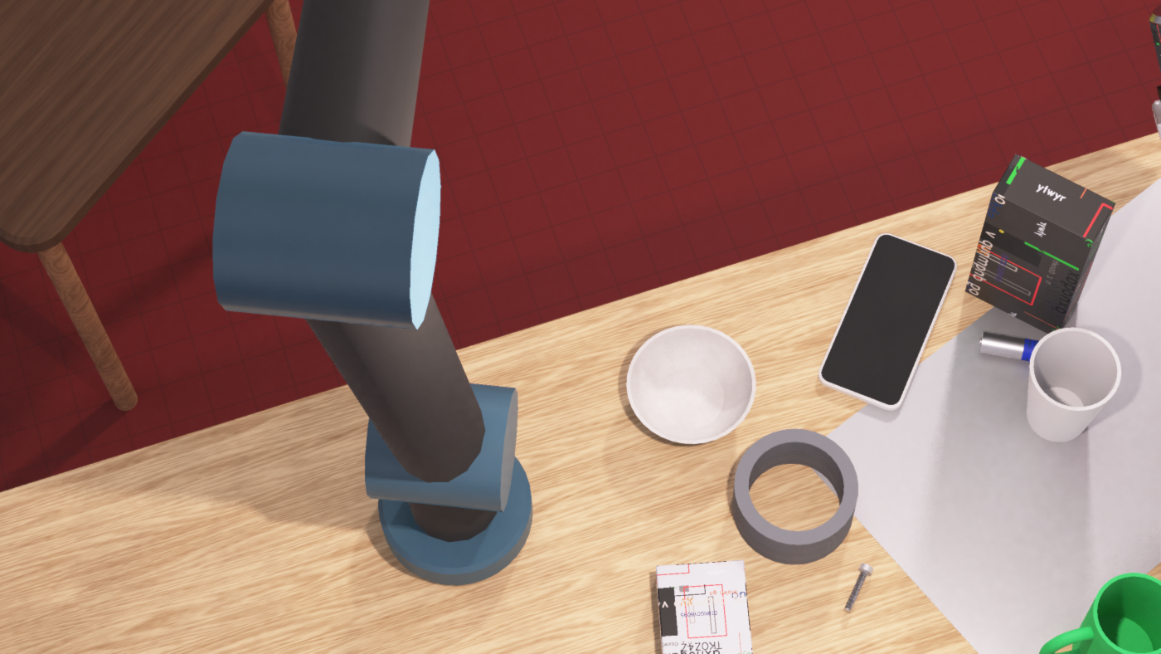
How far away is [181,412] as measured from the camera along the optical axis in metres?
2.88

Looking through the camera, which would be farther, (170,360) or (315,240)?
(170,360)

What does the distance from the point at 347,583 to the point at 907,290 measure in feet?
1.74

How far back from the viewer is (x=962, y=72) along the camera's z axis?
10.017 feet

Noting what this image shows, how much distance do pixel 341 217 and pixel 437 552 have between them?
2.414ft

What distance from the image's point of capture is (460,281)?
9.669ft

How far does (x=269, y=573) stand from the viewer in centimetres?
194.3

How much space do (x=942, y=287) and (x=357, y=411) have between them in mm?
503

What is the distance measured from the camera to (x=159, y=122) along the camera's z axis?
2.54 meters

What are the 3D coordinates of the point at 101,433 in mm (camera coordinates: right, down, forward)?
(-574, 128, 2875)

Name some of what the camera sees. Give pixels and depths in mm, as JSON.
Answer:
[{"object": "cup", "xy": [1070, 382], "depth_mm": 1978}, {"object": "phone", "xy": [887, 321], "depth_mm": 2014}]

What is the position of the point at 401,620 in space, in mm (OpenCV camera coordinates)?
(-143, 235, 1924)

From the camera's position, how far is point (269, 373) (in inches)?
114.25

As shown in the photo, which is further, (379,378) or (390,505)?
(390,505)

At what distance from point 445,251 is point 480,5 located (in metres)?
0.36

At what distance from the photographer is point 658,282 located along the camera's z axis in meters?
2.94

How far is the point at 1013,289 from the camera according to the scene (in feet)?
6.50

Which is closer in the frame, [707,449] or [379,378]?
[379,378]
